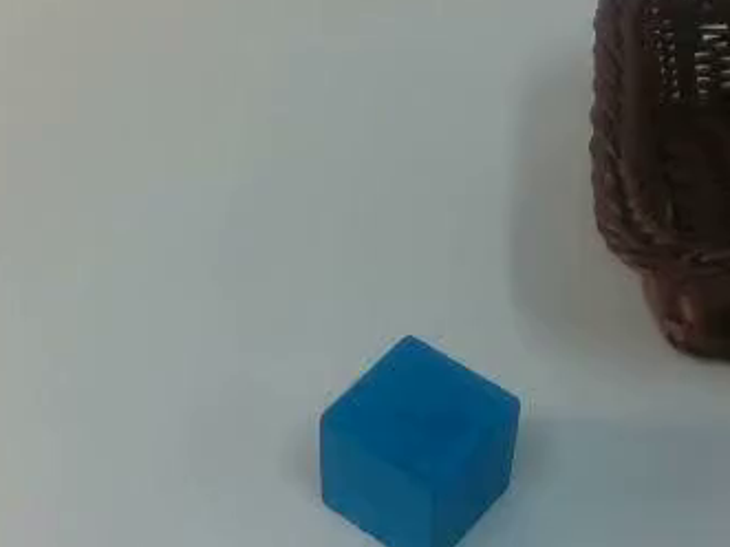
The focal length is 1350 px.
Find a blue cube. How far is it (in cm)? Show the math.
Position in the image: (417, 453)
Edge pixels: (361, 528), (469, 372)
Span in the image = √((469 − 361)² + (528 − 372)²) = 190 px
Physical span ≈ 6.6 cm
Depth = focal length × physical span / span in the image = 1350 × 6.6 / 190 = 46.9 cm
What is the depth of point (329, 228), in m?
0.58
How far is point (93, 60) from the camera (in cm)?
65.5
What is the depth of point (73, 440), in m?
0.50
